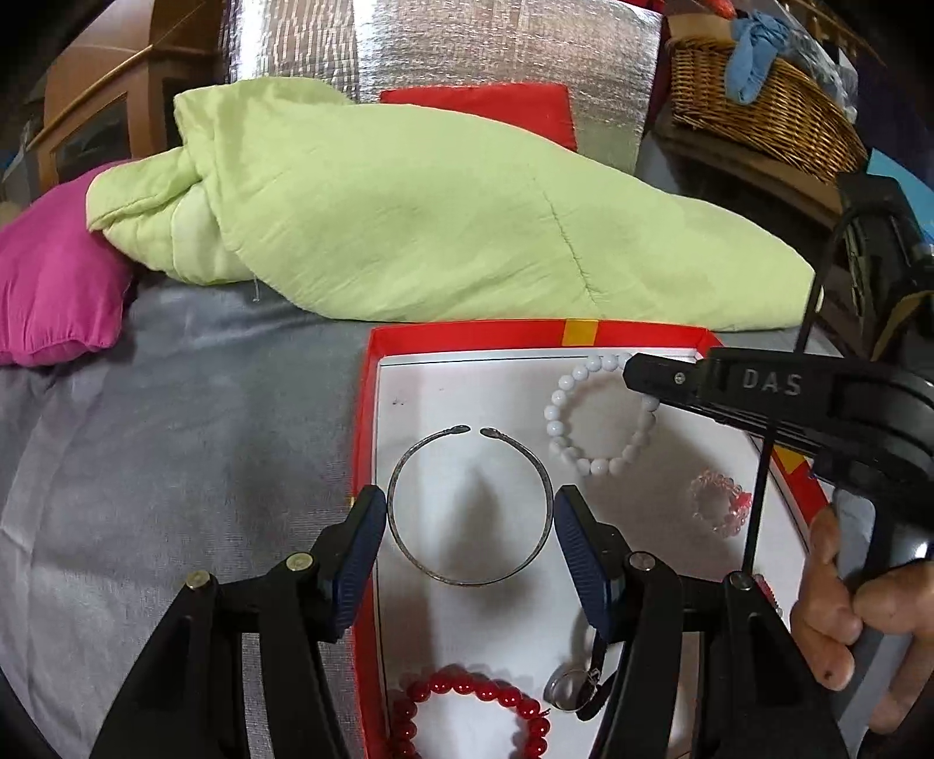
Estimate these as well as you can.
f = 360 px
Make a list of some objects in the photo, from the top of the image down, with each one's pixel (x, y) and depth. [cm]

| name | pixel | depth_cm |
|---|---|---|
| red cushion | [543, 109] | 56.7 |
| light green blanket | [345, 209] | 20.9 |
| red and white tray | [468, 505] | 16.6 |

